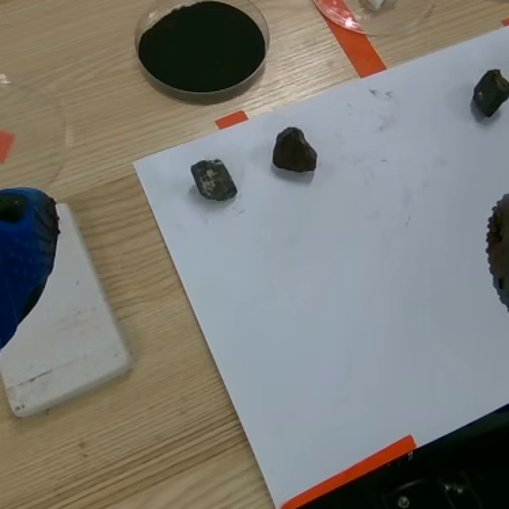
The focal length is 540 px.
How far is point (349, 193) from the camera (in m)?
0.323
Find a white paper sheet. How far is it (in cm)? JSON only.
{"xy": [387, 277], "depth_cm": 30.4}
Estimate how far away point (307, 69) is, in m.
0.357
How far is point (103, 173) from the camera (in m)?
0.325
